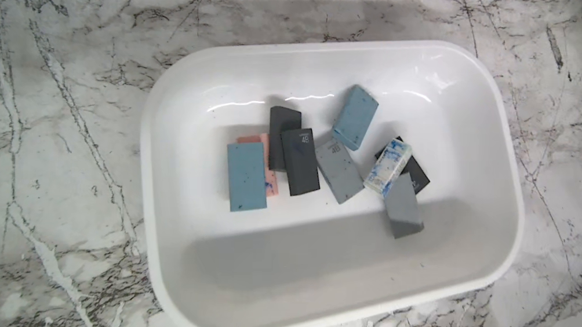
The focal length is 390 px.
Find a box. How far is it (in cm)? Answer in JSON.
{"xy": [157, 162], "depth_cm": 22.1}
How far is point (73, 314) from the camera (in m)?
0.242
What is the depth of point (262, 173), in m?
0.268
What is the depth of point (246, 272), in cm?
27.2
